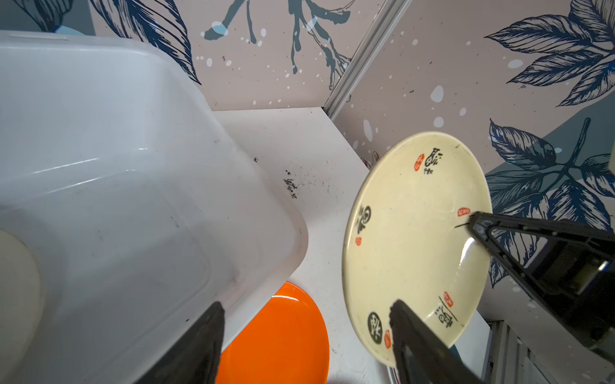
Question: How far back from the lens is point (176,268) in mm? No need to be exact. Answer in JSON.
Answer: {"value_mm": 278}

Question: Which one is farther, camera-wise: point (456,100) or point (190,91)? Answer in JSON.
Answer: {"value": "point (456,100)"}

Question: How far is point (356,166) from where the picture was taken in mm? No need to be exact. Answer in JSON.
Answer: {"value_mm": 611}

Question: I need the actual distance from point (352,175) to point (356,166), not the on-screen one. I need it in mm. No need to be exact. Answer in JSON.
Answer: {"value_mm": 44}

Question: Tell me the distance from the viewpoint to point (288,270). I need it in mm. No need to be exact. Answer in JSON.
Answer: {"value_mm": 195}

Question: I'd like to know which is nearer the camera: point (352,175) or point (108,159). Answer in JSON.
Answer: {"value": "point (108,159)"}

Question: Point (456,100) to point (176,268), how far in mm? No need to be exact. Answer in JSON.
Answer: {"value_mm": 623}

